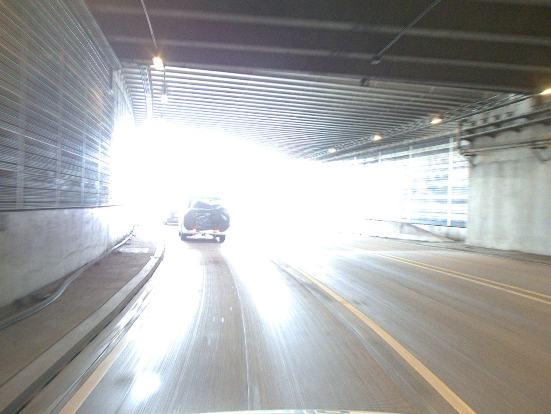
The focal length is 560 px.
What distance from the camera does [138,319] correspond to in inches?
294

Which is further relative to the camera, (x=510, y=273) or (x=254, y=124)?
(x=254, y=124)

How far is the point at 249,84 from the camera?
61.1 ft

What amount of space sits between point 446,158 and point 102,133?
1769 centimetres

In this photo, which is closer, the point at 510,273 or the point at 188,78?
the point at 510,273

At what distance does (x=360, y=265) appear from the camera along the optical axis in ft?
46.7

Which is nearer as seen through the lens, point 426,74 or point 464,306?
point 464,306

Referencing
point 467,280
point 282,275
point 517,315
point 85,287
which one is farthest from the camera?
point 282,275

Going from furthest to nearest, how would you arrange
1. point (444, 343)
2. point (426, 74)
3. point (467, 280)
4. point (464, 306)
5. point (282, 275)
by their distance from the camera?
point (426, 74) > point (282, 275) > point (467, 280) > point (464, 306) > point (444, 343)

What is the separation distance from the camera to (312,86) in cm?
1835

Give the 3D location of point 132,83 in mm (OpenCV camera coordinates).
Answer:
(-4985, -4075, 19291)

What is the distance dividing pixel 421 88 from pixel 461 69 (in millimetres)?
2420

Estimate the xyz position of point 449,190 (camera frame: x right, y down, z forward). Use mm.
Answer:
(8156, -742, 26014)

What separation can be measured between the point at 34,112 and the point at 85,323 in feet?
11.1

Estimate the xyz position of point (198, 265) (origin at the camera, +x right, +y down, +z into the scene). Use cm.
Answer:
(-193, 139, 1399)

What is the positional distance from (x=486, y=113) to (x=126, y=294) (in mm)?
16242

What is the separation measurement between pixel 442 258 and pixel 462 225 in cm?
990

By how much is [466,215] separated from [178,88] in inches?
540

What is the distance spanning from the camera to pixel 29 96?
26.4 ft

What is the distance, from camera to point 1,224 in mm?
7146

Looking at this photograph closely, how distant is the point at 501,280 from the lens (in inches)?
446

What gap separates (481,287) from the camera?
10293 mm

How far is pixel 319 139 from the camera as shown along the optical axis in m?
32.5
